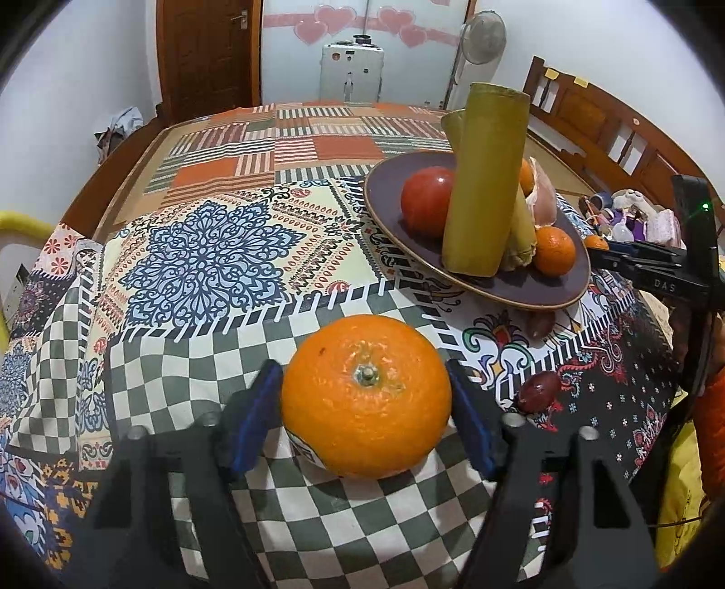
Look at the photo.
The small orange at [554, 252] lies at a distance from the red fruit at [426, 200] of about 4 inches.
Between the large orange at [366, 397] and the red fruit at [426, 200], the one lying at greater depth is the red fruit.
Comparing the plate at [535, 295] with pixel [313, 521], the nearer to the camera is pixel [313, 521].
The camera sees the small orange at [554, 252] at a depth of 6 inches.
